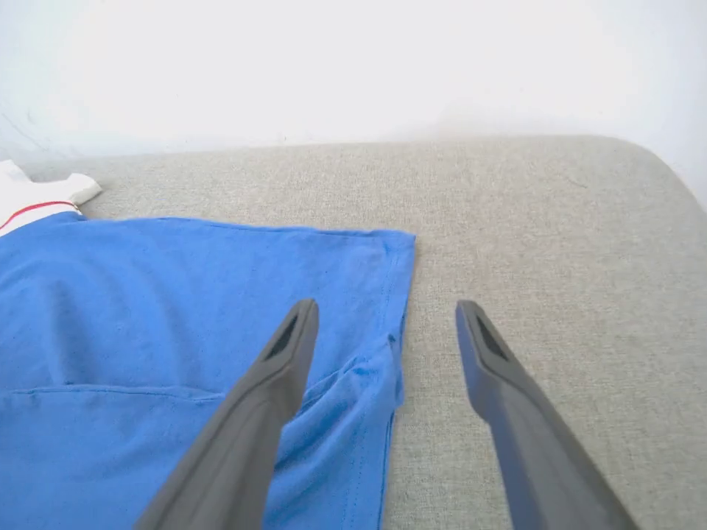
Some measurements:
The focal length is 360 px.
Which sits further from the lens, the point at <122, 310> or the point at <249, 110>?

The point at <249, 110>, I'd say.

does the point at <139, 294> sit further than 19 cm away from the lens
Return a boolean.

true

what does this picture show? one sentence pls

A two-fingered gripper is over a beige textured surface with a partly folded blue cloth on it.

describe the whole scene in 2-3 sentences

A blue cloth with stitched edges lies partly folded on a beige fabric-like surface, and two grey gripper fingers reach in from the bottom. Something white with a red line sits at the left edge. Behind the surface is a bright white background.

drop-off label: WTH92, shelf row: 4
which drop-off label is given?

WTH92

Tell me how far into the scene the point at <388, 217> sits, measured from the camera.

The point at <388, 217> sits about 30.7 cm away.

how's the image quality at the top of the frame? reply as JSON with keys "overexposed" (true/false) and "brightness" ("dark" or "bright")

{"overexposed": true, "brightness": "bright"}

